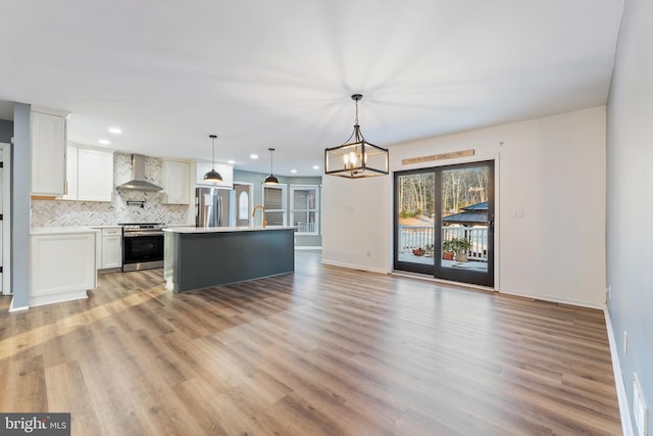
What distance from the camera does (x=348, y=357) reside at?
2334mm

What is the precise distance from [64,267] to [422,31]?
4958mm

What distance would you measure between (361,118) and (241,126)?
6.12ft

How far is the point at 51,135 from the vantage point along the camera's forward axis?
12.2 ft

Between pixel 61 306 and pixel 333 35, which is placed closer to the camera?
pixel 333 35

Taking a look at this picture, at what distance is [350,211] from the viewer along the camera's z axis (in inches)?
250

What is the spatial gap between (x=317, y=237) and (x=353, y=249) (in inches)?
143

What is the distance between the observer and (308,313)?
3.36 meters

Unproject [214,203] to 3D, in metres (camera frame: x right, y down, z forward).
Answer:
(-2.82, -0.36, 7.24)

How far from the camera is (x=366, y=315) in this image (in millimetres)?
3348

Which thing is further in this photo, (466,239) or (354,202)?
(354,202)

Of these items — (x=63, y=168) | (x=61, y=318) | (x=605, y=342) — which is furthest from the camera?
(x=63, y=168)

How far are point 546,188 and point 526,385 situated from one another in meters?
3.01

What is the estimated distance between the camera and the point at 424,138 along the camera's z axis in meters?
5.12

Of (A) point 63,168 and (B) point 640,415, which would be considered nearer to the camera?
(B) point 640,415

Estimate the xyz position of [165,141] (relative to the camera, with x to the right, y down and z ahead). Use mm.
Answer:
(-2979, -1418, 5316)

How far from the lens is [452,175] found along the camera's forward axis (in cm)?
496

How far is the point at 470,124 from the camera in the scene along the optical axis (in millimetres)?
4312

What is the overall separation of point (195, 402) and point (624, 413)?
99.3 inches

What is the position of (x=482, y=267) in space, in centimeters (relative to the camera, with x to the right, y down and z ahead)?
(255, 80, 470)

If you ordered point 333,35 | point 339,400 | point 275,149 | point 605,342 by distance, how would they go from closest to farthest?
point 339,400
point 333,35
point 605,342
point 275,149

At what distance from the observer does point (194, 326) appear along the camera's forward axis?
2986 mm

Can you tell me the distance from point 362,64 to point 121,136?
4.50m
